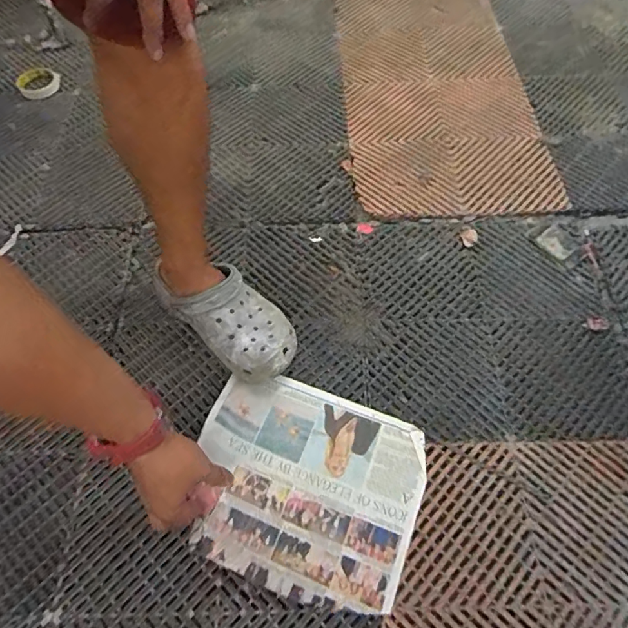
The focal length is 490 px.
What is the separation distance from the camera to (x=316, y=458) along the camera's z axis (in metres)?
0.675

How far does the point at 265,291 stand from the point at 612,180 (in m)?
0.718

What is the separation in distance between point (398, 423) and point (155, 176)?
464mm

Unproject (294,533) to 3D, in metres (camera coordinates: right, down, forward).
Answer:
(-0.025, 0.281, 0.621)

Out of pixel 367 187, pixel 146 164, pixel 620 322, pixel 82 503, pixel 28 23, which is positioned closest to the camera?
pixel 146 164

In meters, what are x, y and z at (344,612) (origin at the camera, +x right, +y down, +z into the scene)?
(0.037, 0.364, 0.590)

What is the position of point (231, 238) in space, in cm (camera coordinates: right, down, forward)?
(-15.0, -13.7, 88.8)

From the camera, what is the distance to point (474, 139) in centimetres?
101.0

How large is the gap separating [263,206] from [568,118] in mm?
672

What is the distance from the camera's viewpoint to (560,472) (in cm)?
66.6

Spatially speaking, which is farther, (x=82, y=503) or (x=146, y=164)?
(x=82, y=503)

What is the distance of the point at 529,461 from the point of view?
674 millimetres

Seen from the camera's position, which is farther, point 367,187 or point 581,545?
point 367,187

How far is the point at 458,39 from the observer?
120.7cm

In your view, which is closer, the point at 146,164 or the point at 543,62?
the point at 146,164

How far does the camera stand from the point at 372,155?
987 millimetres

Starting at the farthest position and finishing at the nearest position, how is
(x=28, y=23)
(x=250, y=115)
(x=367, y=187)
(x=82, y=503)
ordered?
(x=28, y=23) > (x=250, y=115) > (x=367, y=187) > (x=82, y=503)

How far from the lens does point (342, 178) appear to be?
95.6 cm

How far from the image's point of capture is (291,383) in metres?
0.730

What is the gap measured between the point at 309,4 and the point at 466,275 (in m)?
0.936

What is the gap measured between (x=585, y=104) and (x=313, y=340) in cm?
80.2

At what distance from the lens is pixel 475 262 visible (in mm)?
844

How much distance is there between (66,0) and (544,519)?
2.528 ft
